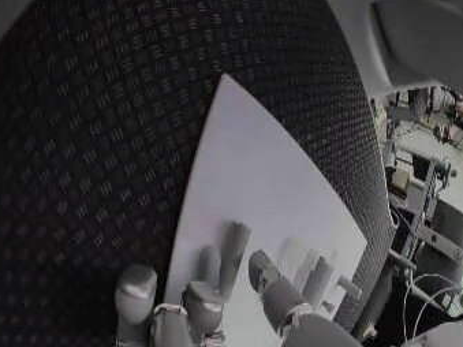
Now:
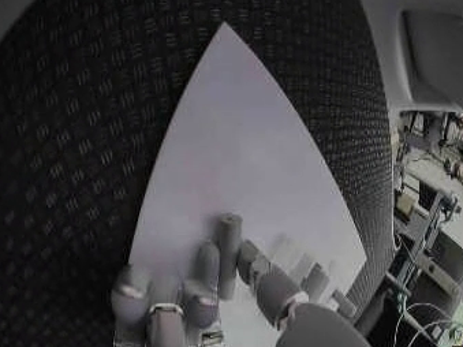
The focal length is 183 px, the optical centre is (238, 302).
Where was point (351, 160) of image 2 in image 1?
[341, 158]
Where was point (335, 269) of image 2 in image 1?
[338, 258]
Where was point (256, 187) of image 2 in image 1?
[263, 204]
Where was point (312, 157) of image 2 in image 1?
[306, 168]
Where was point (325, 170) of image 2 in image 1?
[319, 175]
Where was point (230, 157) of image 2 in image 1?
[241, 185]
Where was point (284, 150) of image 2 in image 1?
[283, 168]
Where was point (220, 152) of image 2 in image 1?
[233, 182]
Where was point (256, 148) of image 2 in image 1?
[260, 172]
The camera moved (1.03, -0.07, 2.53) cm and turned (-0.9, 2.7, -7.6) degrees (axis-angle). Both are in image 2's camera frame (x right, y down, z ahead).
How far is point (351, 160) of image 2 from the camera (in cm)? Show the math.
Same point in image 1: (341, 158)
Lens distortion: too large to triangulate
Depth ≈ 15.4 cm
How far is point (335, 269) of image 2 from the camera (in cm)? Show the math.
Same point in image 1: (338, 258)
Lens distortion: too large to triangulate
Depth ≈ 23.7 cm
